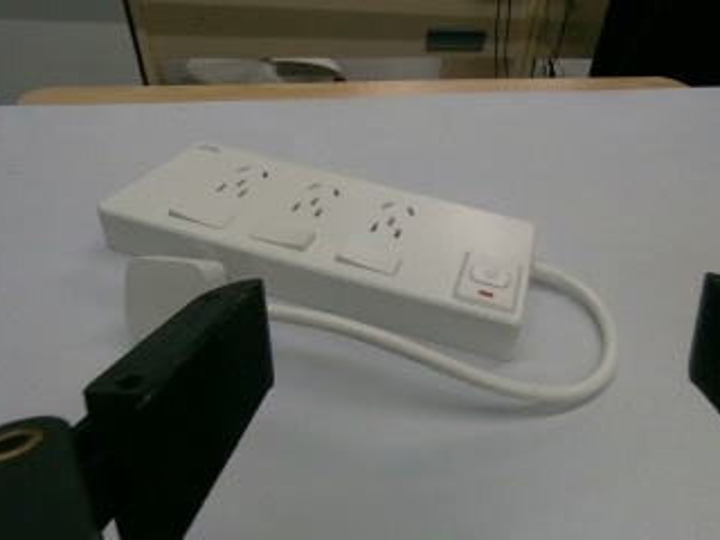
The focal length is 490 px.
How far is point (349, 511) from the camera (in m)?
0.168
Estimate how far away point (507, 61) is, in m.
1.652
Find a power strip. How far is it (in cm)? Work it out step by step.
Pixel: (392, 257)
Edge pixels: (124, 191), (525, 293)
Apparent span = √((525 - 124)² + (293 - 191)²) = 414 px
Physical span ≈ 20.9 cm
Distance from the camera = focal length × physical span / apparent span = 490 × 20.9 / 414 = 24.7 cm
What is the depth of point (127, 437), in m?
0.060
